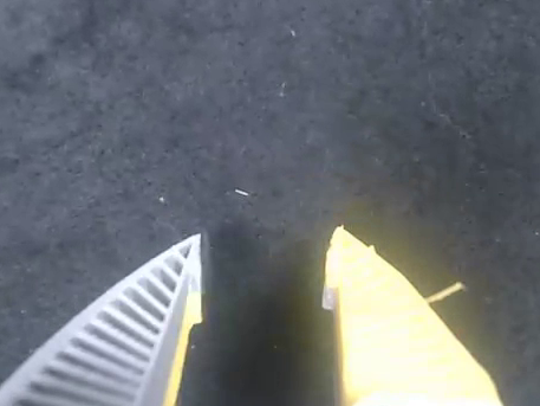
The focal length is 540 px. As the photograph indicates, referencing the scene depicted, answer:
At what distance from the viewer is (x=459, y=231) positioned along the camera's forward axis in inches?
5.47

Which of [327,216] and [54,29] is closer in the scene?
[54,29]

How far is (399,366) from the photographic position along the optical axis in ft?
0.28

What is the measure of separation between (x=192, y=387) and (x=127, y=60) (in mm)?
84

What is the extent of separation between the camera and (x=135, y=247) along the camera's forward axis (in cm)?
12.9

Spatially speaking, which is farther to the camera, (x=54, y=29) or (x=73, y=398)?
(x=54, y=29)

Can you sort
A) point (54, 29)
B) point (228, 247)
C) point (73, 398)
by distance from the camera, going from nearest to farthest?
point (73, 398)
point (54, 29)
point (228, 247)

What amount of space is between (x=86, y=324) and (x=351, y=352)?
0.149 feet

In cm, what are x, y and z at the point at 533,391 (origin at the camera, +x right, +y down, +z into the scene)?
(7.5, 5.3, 15.7)

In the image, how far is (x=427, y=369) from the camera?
0.09 m

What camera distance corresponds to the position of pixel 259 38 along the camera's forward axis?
11.8cm

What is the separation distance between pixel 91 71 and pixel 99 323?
5.4 cm

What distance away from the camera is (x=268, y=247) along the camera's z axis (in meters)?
0.13

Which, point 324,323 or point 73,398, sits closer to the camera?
point 73,398

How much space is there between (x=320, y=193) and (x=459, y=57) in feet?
0.15

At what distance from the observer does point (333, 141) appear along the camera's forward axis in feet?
0.42

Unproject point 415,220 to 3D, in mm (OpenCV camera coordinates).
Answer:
(37, 4, 136)

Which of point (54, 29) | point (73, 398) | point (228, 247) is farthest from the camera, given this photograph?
point (228, 247)

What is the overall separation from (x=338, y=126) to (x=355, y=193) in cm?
1.7

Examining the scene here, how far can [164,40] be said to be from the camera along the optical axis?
11.5 cm

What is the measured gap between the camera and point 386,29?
12.1 cm

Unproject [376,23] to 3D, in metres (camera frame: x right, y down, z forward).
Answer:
(0.024, -0.041, 0.120)

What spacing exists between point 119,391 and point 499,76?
10.7 cm
